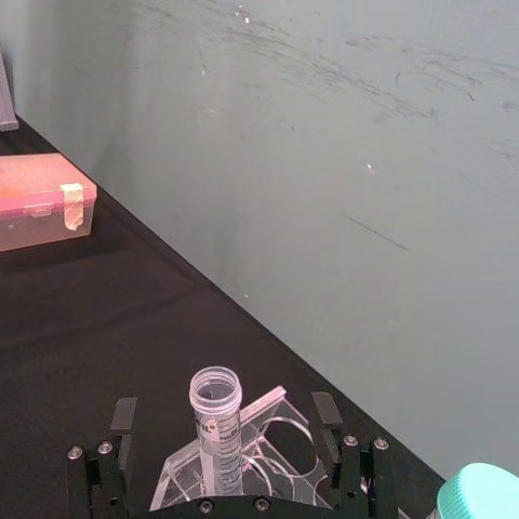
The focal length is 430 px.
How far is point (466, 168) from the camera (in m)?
0.54
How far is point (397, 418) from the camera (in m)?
0.71
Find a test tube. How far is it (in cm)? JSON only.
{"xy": [215, 388], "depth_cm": 15.7}
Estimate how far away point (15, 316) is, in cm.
32.1
